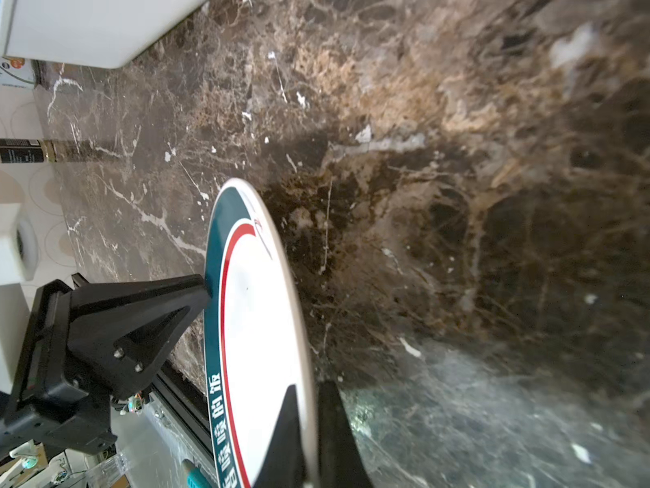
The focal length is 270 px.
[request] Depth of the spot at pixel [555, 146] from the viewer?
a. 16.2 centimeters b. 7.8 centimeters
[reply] b. 7.8 centimeters
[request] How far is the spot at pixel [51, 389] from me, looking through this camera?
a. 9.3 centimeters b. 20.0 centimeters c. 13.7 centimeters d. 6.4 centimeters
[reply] c. 13.7 centimeters
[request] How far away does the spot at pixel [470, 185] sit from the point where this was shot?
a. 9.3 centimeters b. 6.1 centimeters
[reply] a. 9.3 centimeters
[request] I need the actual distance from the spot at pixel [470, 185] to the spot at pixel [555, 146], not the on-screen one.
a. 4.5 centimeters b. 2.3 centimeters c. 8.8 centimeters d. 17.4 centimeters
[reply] b. 2.3 centimeters
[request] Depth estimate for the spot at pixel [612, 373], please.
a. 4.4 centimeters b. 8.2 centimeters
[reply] b. 8.2 centimeters
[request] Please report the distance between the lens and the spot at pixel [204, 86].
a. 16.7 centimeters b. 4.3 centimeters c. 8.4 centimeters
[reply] a. 16.7 centimeters
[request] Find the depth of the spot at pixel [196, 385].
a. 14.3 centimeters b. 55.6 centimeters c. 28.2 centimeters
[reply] c. 28.2 centimeters
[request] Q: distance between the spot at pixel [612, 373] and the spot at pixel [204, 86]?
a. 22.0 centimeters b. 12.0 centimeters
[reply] a. 22.0 centimeters
